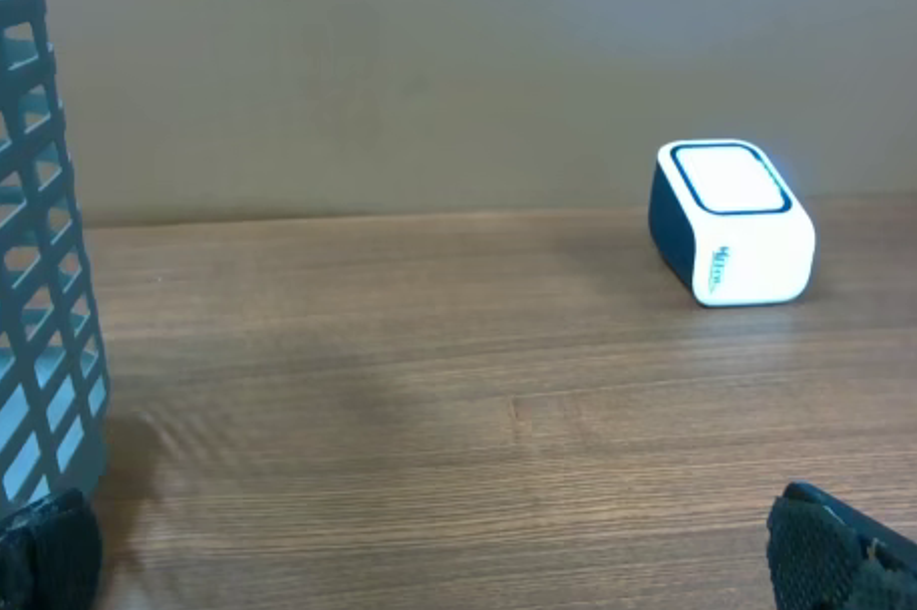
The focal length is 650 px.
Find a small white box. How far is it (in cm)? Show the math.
Location: (731, 229)
Opposite edges: (649, 223), (811, 223)
Size in the image = 811 - 649 = 162 px
Real size ≈ 12.1 cm
Depth = focal length * real size / size in the image = 650 * 12.1 / 162 = 48.5 cm
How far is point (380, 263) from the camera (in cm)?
54.1
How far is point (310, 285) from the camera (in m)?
0.51
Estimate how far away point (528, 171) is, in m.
0.62
